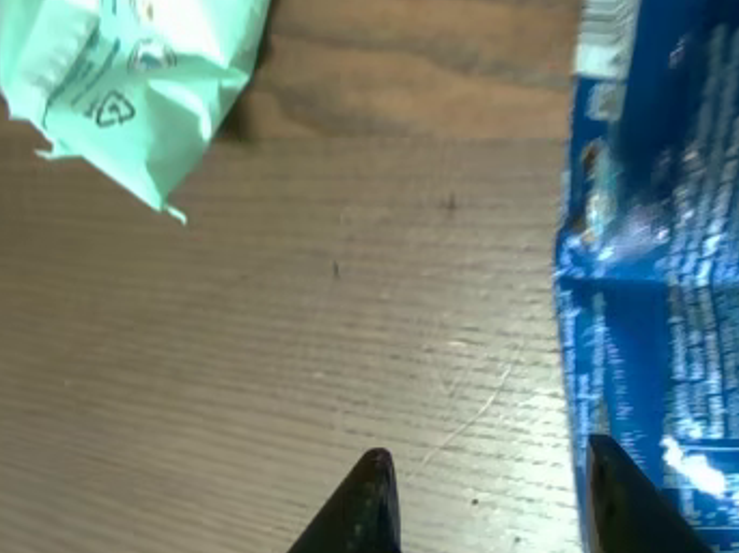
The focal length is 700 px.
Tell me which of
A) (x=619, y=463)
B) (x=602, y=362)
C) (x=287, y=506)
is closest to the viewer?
(x=619, y=463)

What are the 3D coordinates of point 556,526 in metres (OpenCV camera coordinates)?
(0.049, 0.065, 0.179)

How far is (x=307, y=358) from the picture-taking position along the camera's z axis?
0.666 ft

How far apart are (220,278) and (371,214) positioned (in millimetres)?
54

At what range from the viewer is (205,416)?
227 mm

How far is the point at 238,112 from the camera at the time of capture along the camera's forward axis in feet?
0.637

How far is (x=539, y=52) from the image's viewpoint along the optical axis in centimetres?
15.2

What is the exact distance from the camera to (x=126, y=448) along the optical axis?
24.8 cm

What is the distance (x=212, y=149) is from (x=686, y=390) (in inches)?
5.49

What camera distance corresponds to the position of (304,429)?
0.689ft

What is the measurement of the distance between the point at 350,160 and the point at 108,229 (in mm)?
88

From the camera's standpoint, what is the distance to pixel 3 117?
0.237 m

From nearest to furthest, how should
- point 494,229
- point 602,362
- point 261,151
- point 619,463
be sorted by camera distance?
point 619,463, point 602,362, point 494,229, point 261,151

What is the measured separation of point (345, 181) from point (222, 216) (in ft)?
0.136

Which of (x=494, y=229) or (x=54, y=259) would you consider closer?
(x=494, y=229)

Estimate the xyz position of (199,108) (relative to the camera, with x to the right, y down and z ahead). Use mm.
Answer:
(-40, -41, 175)

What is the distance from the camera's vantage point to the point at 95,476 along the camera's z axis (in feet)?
0.848

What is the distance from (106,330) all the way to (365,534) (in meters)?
0.187

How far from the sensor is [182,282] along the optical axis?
0.717 feet

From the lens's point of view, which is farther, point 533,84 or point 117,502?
point 117,502

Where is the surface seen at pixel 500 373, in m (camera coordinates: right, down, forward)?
(0.034, 0.025, 0.176)

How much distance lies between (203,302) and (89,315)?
4.7cm

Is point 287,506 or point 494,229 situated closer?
point 494,229
